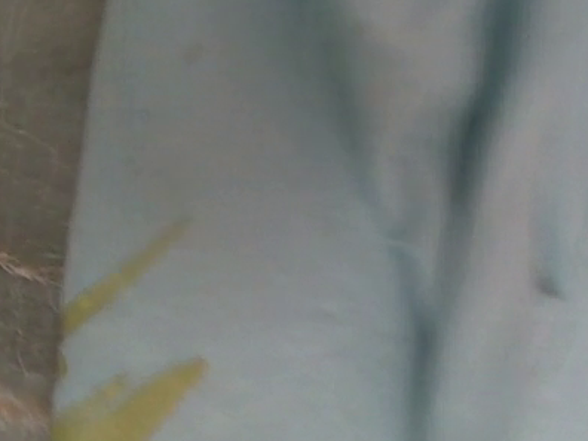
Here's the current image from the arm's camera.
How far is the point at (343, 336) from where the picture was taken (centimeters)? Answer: 15.8
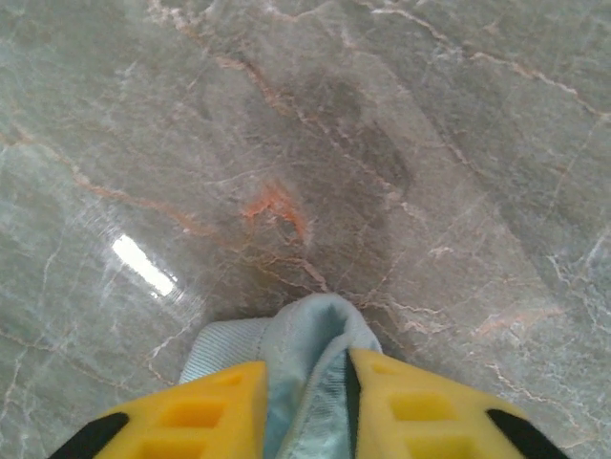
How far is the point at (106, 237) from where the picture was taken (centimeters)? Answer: 10.2
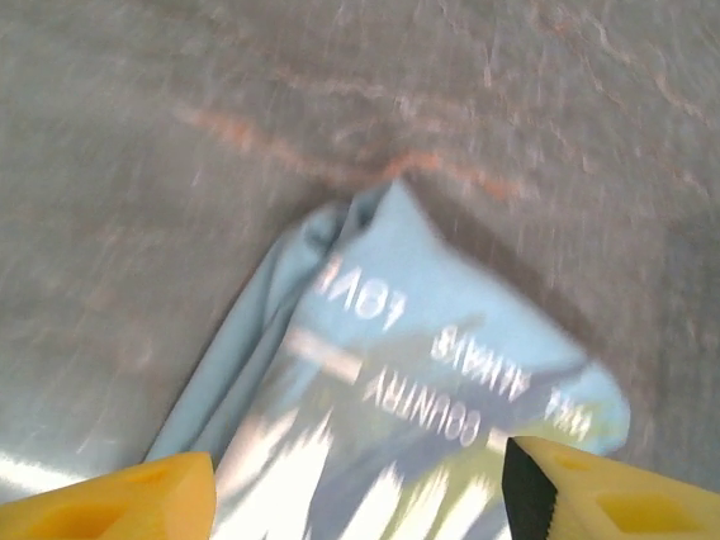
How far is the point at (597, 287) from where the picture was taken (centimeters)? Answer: 31.2
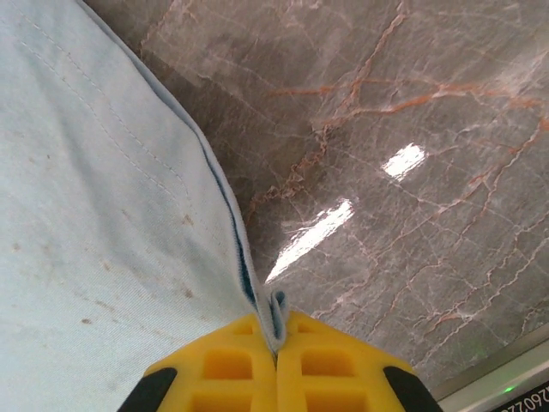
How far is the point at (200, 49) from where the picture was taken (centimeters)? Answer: 10.9
